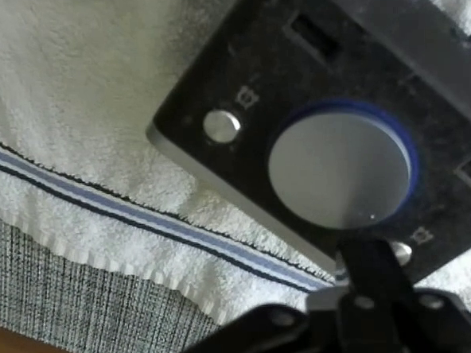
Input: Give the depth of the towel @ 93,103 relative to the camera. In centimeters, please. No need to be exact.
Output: I'd estimate 24 centimeters.
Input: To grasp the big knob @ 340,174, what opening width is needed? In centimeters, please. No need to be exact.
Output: Maybe 4 centimeters.
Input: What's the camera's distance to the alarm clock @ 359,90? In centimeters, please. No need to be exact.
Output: Depth: 15 centimeters.
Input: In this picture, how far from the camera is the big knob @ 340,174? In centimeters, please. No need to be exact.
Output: About 16 centimeters from the camera.
